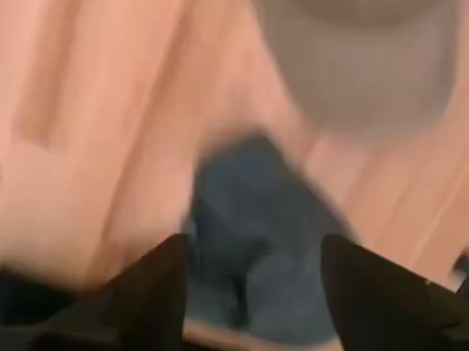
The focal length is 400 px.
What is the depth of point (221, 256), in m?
0.338
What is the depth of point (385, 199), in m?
0.353
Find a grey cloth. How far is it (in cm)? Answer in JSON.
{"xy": [260, 223], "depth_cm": 33.4}
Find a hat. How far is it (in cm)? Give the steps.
Position in the image: (357, 17)
Endpoints: (269, 49), (454, 49)
Size in pixels = 454 - 269 = 185 px
Actual size ~ 15.1 cm
Depth = focal length * actual size / size in pixels = 400 * 15.1 / 185 = 32.6 cm
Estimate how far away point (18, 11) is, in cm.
28.6
